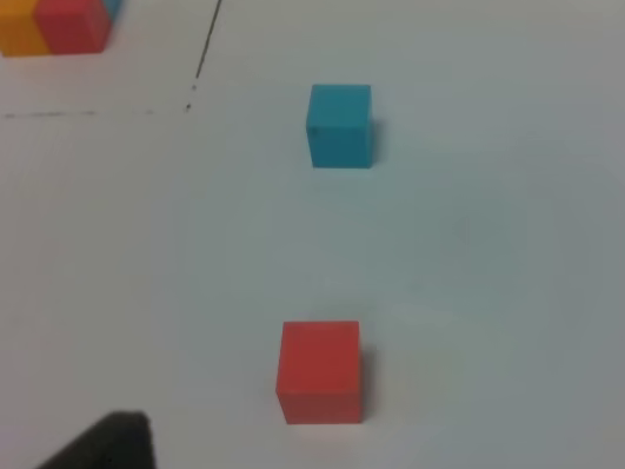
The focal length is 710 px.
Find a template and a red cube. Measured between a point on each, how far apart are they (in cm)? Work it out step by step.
Template: pixel (59, 13), depth ≈ 53.3 cm
Red cube: pixel (320, 372), depth ≈ 34.4 cm
Difference across the image ≈ 31.6 cm
Depth difference = 53.3 - 34.4 = 18.9 cm
Distance = √(difference across the image² + depth difference²) = √(31.6² + 18.9²) = 36.8 cm
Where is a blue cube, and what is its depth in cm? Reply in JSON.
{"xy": [343, 125], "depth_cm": 45.2}
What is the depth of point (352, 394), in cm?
33.9
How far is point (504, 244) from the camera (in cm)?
42.5
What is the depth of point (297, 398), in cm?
34.3
